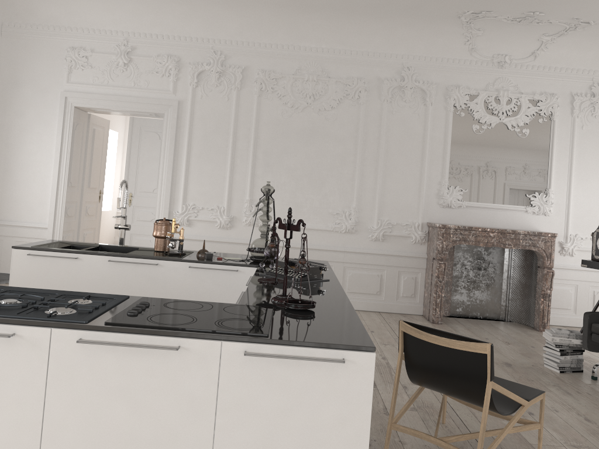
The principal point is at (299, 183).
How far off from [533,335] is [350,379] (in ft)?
16.9

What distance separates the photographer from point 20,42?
6922 mm

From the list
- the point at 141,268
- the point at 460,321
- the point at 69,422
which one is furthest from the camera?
the point at 460,321

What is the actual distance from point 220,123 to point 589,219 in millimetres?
5127

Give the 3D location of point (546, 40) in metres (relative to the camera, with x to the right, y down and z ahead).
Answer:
(3.24, -1.88, 6.78)

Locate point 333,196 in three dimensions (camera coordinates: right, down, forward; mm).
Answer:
(458, 182, 6920)

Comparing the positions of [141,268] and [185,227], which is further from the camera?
[185,227]

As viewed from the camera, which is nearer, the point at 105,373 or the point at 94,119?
the point at 105,373

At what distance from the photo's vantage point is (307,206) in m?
6.91

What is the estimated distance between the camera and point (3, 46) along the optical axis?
692cm

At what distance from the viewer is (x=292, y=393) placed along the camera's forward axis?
192 centimetres

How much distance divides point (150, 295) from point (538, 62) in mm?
5865

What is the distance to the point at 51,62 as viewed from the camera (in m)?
6.92

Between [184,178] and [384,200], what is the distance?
2677 millimetres

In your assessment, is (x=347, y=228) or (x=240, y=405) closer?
(x=240, y=405)

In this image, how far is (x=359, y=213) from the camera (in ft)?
22.7

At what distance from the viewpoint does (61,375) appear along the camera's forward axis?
1.91 meters

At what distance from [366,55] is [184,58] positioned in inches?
96.3

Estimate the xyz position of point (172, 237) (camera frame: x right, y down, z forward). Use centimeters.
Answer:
(-103, 44, 421)

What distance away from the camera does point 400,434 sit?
127 inches

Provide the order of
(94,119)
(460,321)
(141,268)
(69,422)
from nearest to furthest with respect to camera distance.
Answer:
(69,422) → (141,268) → (460,321) → (94,119)

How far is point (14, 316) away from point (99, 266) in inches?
80.5

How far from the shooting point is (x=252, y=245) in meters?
4.13
